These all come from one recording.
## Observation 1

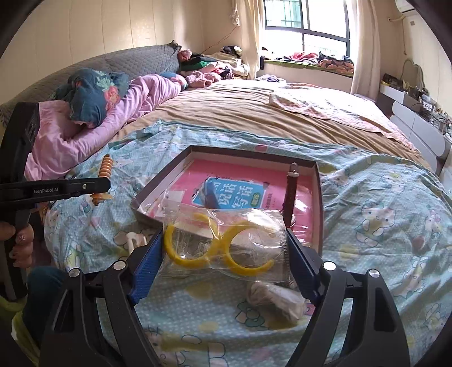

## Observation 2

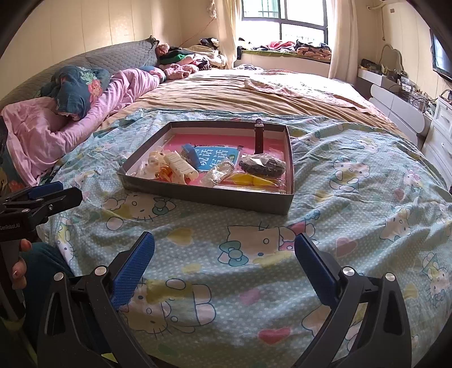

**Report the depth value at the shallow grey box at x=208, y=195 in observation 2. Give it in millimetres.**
244 mm

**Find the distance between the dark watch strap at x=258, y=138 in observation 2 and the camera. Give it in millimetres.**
294 mm

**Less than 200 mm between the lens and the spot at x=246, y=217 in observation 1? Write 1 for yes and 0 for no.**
1

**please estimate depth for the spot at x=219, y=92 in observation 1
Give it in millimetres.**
1139 mm

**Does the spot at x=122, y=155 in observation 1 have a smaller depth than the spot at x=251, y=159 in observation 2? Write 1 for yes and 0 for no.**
0

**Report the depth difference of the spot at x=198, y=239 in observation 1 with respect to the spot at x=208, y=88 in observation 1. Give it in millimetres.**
-1189 mm

